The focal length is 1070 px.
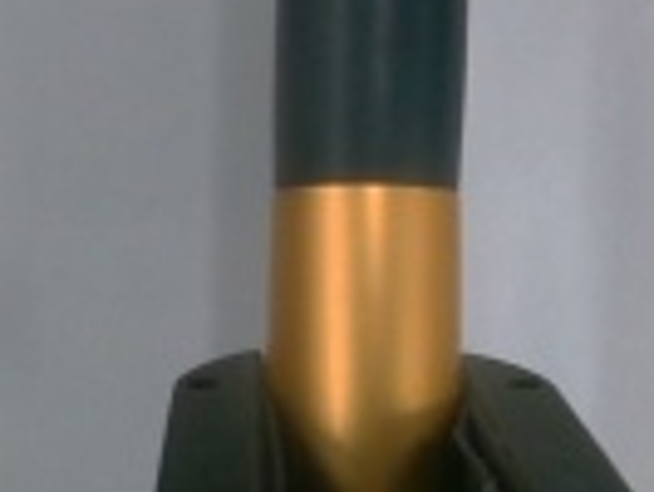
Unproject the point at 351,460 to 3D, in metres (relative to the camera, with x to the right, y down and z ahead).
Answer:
(0.002, 0.017, 0.082)

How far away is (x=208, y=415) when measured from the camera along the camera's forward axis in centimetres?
8.7

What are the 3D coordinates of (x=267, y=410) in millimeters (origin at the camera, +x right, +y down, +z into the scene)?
(-5, 14, 87)

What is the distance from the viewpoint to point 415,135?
8.0 cm

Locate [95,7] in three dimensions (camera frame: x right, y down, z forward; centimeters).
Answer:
(-3.6, -3.7, 16.9)

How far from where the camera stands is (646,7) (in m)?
0.161

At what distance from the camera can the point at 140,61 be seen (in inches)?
6.59

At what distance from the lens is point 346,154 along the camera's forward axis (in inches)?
3.13

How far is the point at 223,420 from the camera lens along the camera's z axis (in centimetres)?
8.6

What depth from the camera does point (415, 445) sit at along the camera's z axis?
3.25 inches

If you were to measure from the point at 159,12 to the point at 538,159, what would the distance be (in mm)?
61

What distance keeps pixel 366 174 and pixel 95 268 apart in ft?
0.308

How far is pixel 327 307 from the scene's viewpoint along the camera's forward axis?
3.14 inches

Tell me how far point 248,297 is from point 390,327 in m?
0.084

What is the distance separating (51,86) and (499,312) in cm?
7.7

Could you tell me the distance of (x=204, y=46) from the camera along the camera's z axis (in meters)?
0.167
